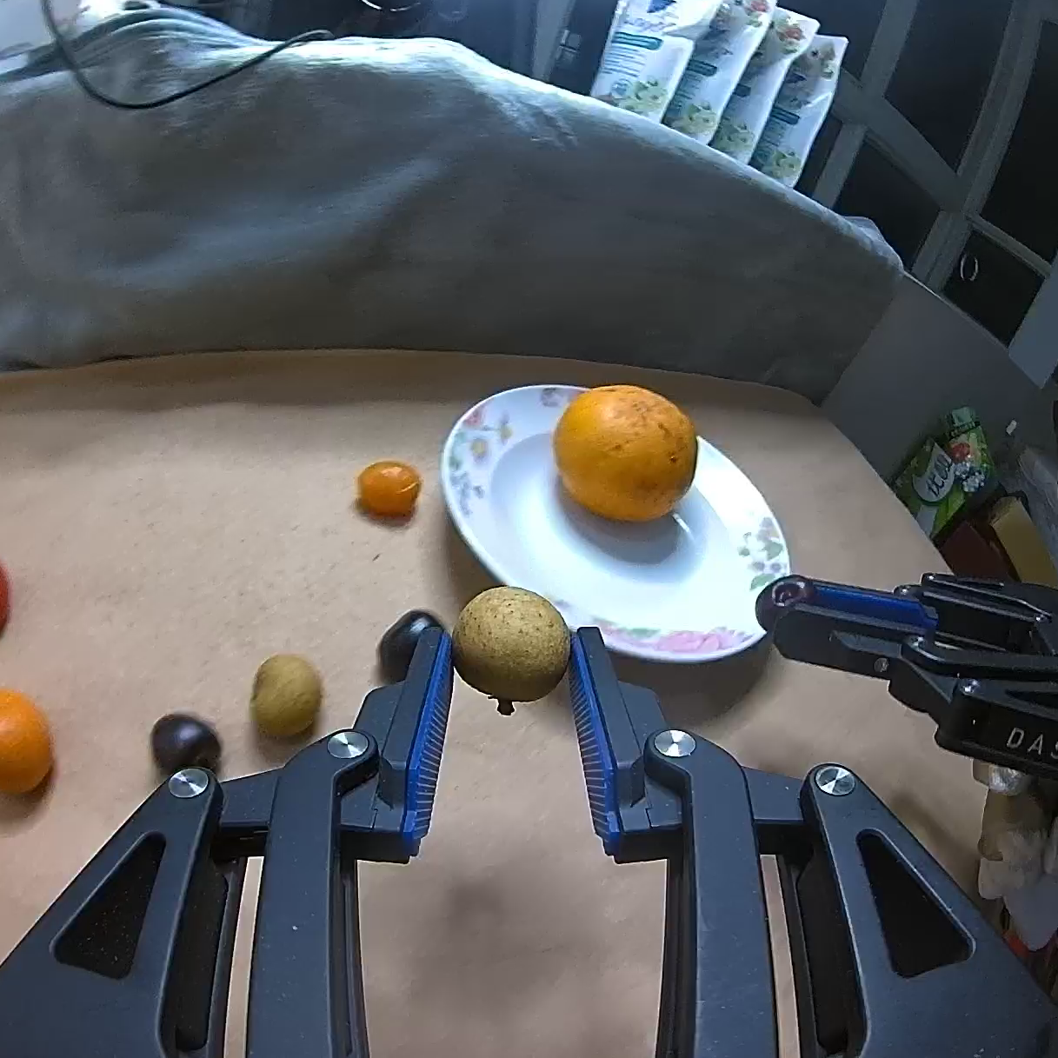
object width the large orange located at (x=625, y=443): 6.8cm
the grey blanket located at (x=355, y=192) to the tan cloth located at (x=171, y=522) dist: 17.7cm
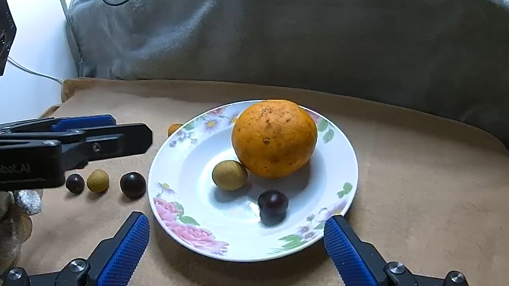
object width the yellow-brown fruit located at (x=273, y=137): 6.8cm
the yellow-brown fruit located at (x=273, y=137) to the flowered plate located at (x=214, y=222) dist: 8.0cm
